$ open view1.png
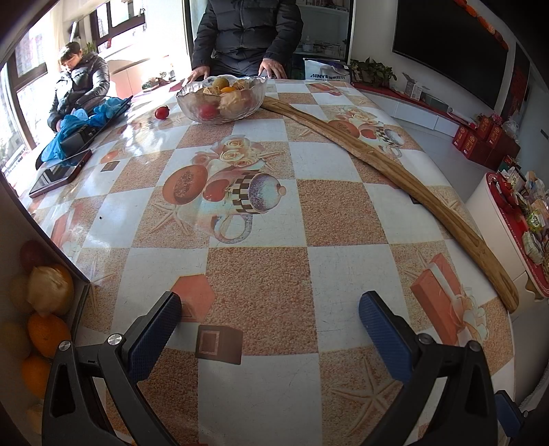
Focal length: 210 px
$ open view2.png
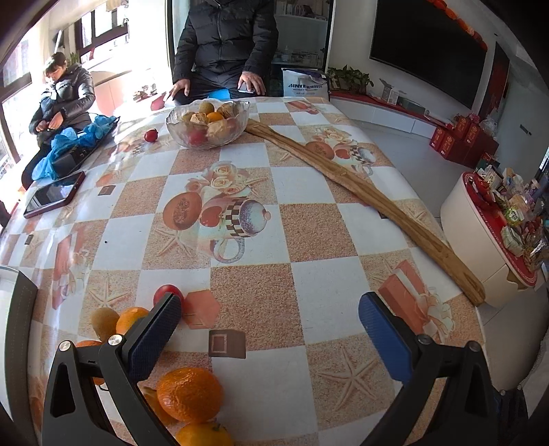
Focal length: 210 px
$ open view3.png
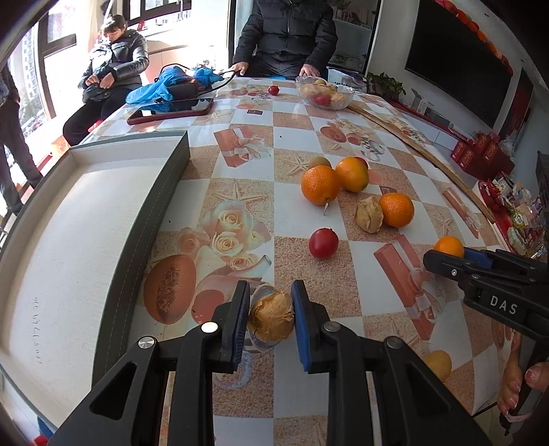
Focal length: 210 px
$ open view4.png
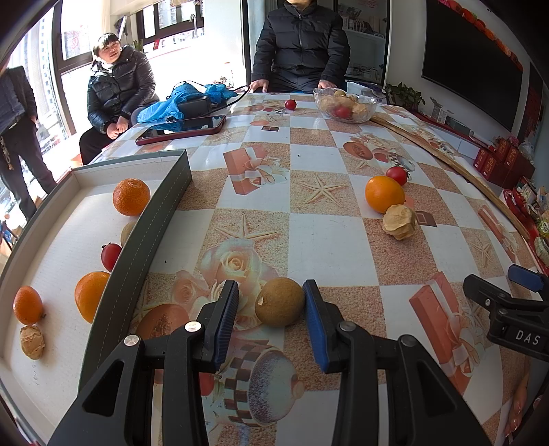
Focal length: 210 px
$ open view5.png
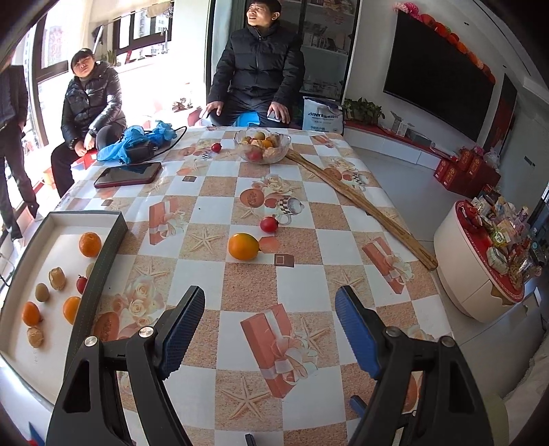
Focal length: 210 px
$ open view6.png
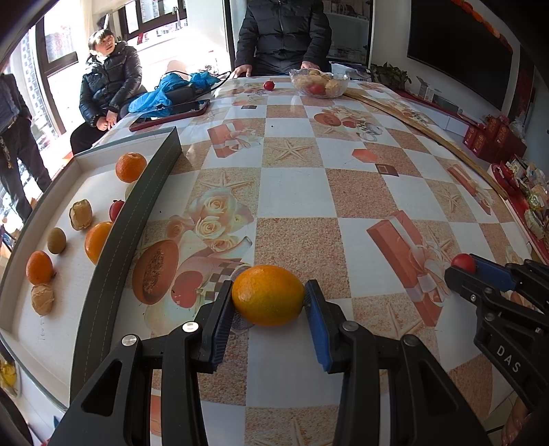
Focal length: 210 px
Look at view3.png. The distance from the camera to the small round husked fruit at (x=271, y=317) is 99 millimeters.
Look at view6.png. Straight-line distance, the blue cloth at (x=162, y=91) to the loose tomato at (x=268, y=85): 235 millimeters.
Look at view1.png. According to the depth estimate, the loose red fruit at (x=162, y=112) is 259 millimeters from the camera.
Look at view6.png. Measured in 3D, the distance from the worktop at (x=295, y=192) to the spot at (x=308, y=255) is 63 millimeters.
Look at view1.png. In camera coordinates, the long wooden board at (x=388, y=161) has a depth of 177 millimeters.
